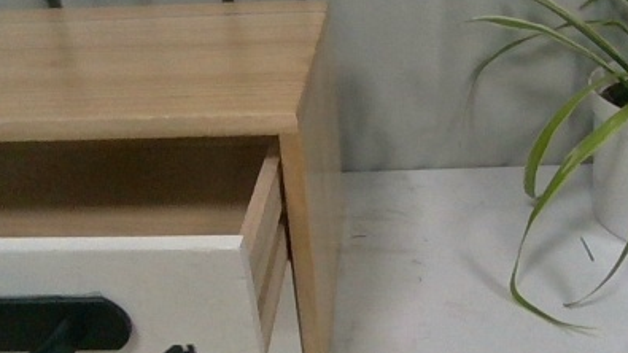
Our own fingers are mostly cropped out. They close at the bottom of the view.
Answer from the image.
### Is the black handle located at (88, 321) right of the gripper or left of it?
Left.

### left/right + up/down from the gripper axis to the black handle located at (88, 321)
Left 0.122 m, then down 0.100 m.

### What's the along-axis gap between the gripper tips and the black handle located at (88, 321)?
About 0.123 m.

